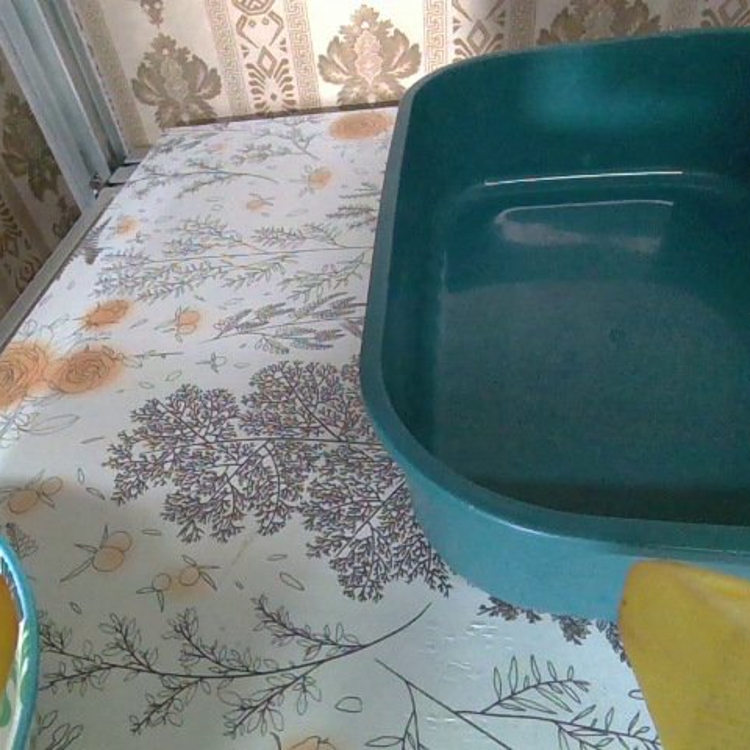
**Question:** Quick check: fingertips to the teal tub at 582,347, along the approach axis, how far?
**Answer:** Approximately 138 mm.

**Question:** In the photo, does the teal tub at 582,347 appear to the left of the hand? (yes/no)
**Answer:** No.

